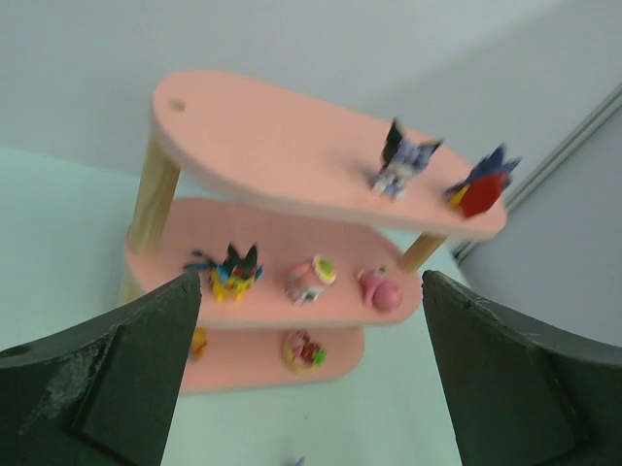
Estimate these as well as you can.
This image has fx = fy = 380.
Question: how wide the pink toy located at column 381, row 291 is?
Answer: About 4.3 cm across.

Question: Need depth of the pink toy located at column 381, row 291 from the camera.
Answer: Approximately 45.7 cm.

